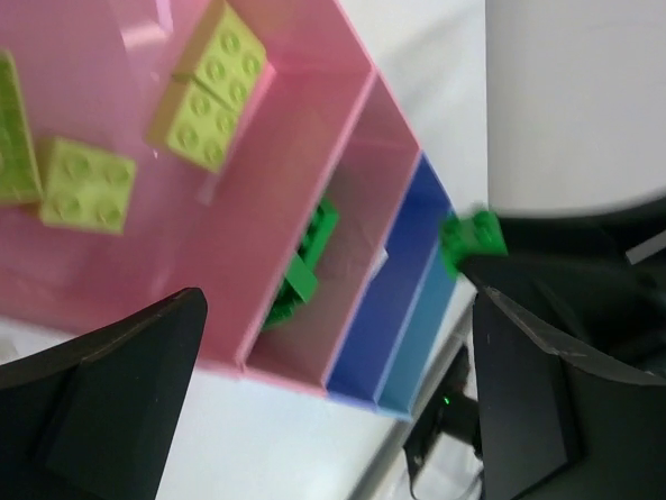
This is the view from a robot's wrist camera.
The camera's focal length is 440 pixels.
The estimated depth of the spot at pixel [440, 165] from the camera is 48.3 centimeters.
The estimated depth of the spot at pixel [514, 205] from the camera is 70.7 centimeters.
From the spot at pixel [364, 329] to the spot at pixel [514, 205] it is 48.0 centimeters.
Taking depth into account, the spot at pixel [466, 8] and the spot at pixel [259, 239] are 38.6 centimeters apart.
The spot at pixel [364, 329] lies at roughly 33.3 centimeters from the camera.
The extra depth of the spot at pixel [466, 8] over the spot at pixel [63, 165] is 28.8 centimeters.
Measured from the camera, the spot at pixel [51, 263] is 18.4 centimeters away.
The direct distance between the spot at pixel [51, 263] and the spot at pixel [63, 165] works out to 4.5 centimeters.
